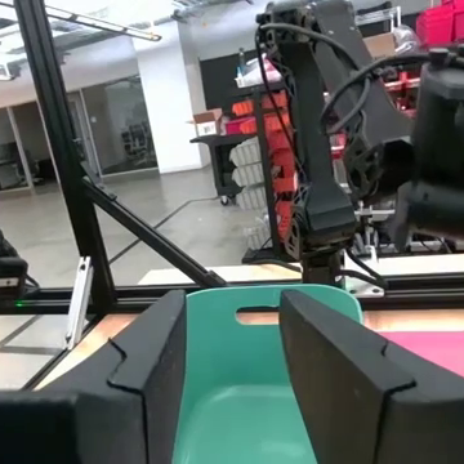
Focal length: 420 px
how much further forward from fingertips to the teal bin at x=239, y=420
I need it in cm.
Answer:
It's 23.3 centimetres.
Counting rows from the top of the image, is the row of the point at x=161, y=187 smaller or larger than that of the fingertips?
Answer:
The row number is smaller for the point at x=161, y=187.
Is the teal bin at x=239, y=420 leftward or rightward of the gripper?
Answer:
For the teal bin at x=239, y=420, it's right.
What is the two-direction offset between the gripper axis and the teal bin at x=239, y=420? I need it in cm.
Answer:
Shift 3.7 centimetres to the right and 27.1 centimetres down.
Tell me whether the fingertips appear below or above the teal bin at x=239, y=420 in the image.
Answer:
In the image, the fingertips are above the teal bin at x=239, y=420.
